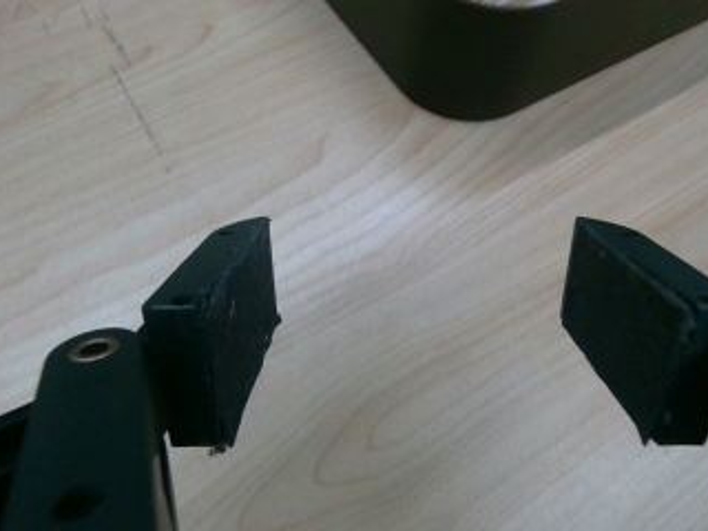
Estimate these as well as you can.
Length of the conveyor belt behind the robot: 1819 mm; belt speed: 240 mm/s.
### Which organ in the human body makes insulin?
The pancreas

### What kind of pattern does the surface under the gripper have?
It has a pale wood-grain pattern with curving lines.

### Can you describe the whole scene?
A gripper with black fingers is open over a light wood-grain surface, and nothing is held between the fingers. At the top, part of a dark object with a rounded corner is in view. A few thin dark marks run across the surface at the upper left.

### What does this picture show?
It shows two black gripper fingers held open above a pale wood-grain surface, with part of a dark, round-cornered object at the top.

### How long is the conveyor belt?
1819 mm

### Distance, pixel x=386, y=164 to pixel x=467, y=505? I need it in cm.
14.6 cm

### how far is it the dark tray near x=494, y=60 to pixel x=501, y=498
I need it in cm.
17.3 cm

